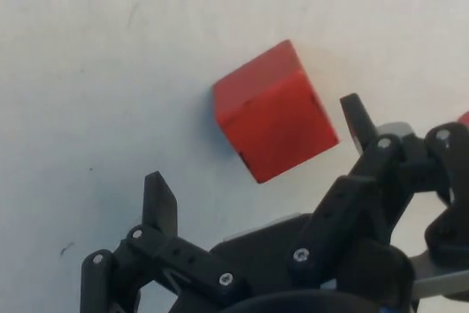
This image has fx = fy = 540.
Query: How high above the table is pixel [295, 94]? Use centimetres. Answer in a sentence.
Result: It's 4.9 centimeters up.
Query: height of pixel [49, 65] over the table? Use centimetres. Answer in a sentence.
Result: It's 0.0 centimeters up.
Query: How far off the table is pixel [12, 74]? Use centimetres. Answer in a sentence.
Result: It's 0.0 centimeters up.
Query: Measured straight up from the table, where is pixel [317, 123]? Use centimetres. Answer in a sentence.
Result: It's 4.9 centimeters up.
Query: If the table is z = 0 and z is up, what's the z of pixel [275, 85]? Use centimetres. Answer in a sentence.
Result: Its height is 4.7 centimeters.
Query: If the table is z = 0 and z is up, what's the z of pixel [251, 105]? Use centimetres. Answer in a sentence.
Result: Its height is 4.9 centimeters.
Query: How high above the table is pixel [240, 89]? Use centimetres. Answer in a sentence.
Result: Its height is 3.0 centimeters.
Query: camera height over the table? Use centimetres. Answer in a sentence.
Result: The camera is at 30.7 centimeters.
